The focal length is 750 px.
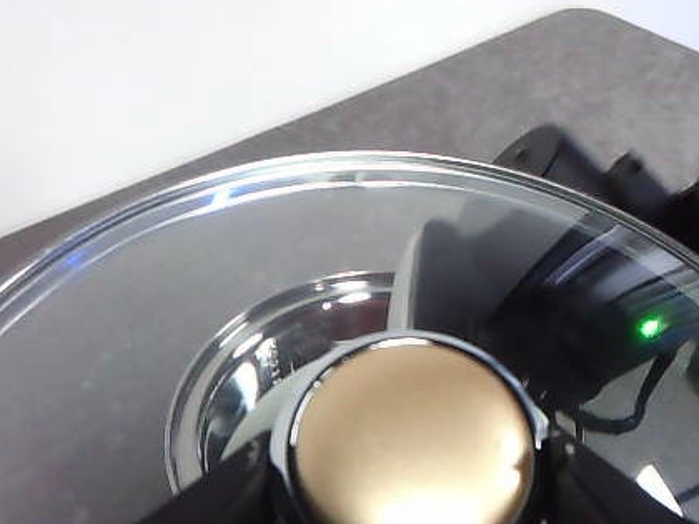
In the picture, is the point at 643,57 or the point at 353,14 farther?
the point at 643,57

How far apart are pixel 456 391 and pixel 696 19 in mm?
1511

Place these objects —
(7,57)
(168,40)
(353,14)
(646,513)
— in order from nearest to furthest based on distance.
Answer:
(646,513)
(7,57)
(168,40)
(353,14)

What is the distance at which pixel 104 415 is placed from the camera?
207 millimetres

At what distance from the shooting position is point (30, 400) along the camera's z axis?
0.650ft

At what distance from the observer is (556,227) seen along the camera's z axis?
215mm

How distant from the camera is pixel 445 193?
0.217 m

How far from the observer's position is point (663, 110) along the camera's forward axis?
0.922 metres

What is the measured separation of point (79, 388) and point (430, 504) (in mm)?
127

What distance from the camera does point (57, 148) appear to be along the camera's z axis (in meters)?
0.796

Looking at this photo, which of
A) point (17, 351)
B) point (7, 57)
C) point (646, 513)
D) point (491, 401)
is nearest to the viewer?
point (646, 513)

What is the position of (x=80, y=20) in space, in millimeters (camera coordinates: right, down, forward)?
(-249, -225, 744)

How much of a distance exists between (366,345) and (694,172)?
0.807 meters

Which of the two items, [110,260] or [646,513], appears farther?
[110,260]

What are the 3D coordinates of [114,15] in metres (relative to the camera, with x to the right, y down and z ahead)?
(-0.224, -0.235, 0.760)

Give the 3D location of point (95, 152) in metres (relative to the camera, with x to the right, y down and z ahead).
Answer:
(-0.264, -0.114, 0.824)

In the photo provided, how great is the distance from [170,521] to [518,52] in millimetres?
1051

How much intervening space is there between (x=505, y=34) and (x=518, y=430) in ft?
3.509

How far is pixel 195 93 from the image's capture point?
861 millimetres

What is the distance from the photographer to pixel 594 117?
0.919 metres

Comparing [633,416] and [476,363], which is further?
[633,416]

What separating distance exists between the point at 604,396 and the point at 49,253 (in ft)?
0.507

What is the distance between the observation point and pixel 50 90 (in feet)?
2.492
